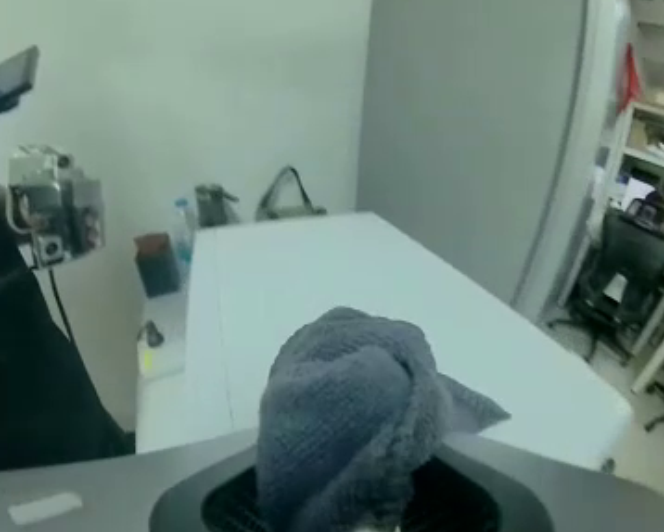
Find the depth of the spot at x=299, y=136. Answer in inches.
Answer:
30.5 inches
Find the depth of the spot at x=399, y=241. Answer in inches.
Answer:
15.5 inches
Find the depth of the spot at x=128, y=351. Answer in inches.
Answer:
31.8 inches
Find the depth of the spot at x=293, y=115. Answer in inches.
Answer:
29.3 inches
